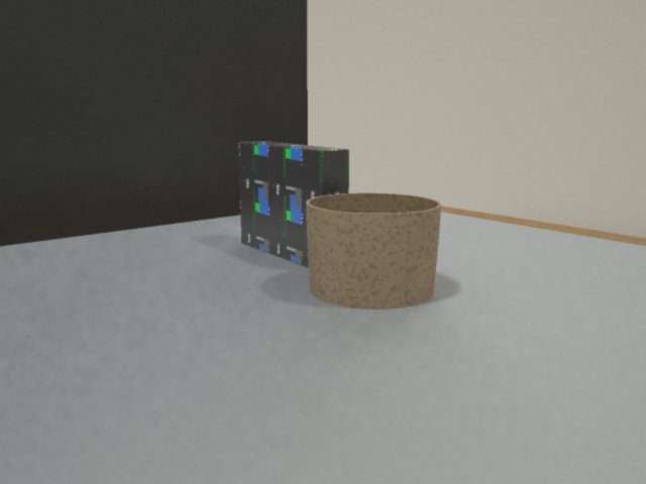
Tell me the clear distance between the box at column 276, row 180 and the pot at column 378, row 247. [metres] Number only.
0.010
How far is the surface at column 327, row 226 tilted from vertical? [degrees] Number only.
1
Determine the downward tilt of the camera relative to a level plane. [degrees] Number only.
13
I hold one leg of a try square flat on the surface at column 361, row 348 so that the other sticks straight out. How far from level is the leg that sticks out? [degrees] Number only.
90
